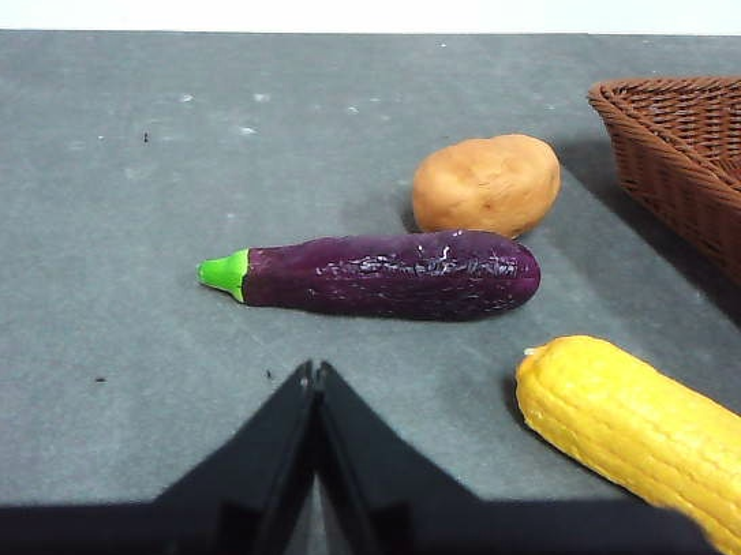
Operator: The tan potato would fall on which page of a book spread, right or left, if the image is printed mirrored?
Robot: left
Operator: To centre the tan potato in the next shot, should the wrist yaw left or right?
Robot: right
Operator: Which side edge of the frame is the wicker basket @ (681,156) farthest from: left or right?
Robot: left
